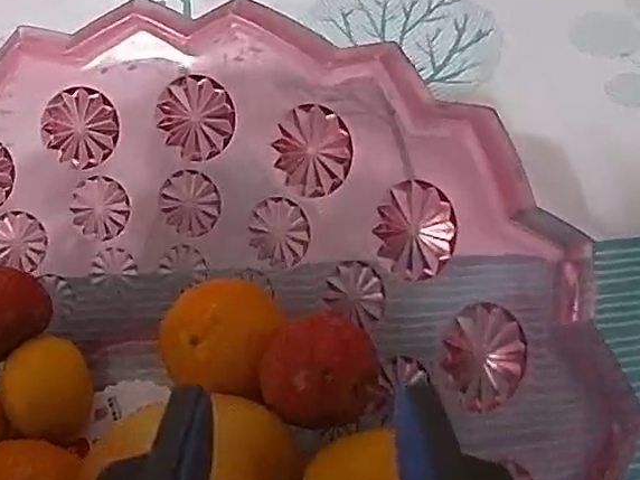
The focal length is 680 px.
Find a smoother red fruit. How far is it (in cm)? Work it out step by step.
Location: (321, 366)
Endpoints: (296, 426), (341, 318)
Apparent size = √((341 − 296)² + (426 − 318)²) = 117 px
Real size ≈ 3.2 cm
Depth = focal length × real size / apparent size = 680 × 3.2 / 117 = 18.6 cm
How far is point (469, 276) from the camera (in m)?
0.185
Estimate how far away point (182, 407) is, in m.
0.111
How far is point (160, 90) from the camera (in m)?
0.228
